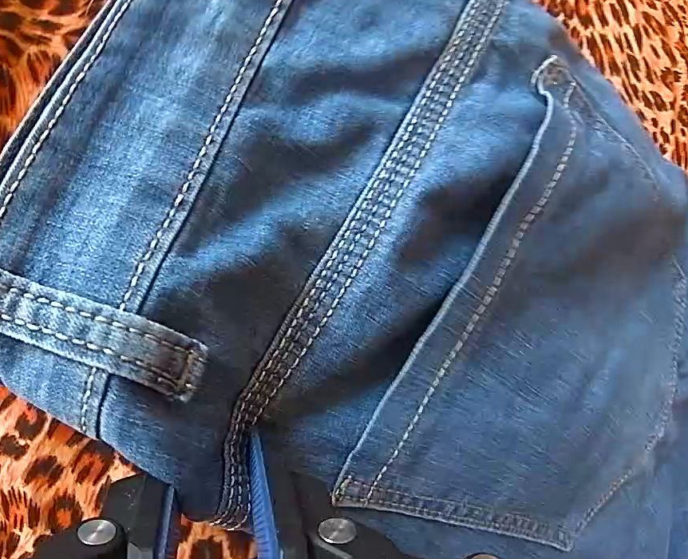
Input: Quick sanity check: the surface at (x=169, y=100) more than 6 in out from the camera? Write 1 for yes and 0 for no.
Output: 0
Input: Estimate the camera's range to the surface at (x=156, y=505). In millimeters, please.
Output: 78 mm.
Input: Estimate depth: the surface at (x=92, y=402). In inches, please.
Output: 3.5 in.
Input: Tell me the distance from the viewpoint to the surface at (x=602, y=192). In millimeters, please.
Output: 163 mm.
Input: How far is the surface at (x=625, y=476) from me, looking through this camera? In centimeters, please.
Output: 18.8 cm.
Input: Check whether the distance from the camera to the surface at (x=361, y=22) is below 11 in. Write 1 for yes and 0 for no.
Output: 1
